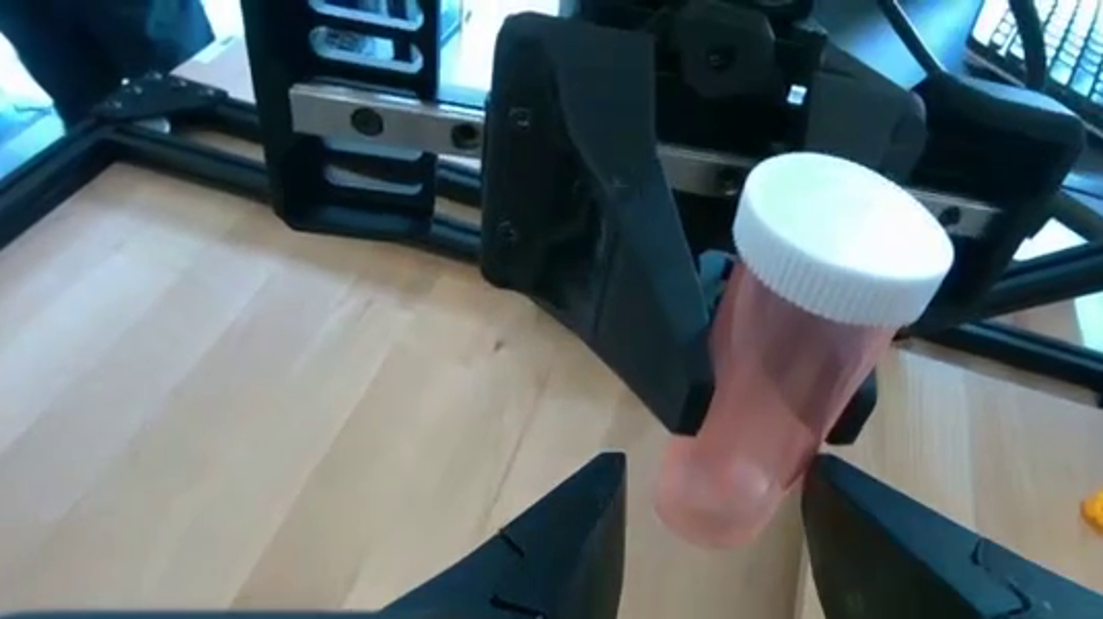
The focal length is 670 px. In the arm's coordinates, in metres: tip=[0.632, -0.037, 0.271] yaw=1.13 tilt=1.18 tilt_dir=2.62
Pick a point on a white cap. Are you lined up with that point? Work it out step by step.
White cap: pixel (844, 247)
Spot straight below the gripper: (713, 490)
Error right in the image ~ 0.005 m
Error up in the image ~ 0.002 m
Image right, in the arm's axes = (cos(yaw), sin(yaw)) = (cos(1.13), sin(1.13)) = (0.427, 0.904)
Image up, in the arm's axes = (-sin(yaw), cos(yaw)) = (-0.904, 0.427)
Move = error right * image right + error up * image up = 0.005 * (0.427, 0.904) + 0.002 * (-0.904, 0.427) = (0.000, 0.005) m
New position = tip + move = (0.632, -0.037) + (0.000, 0.005) = (0.632, -0.032) m
Distance to move = sqrt(0.000**2 + 0.005**2) = 0.005 m
Lined up (within 0.02 m)? 0.005 < 0.02, so yes
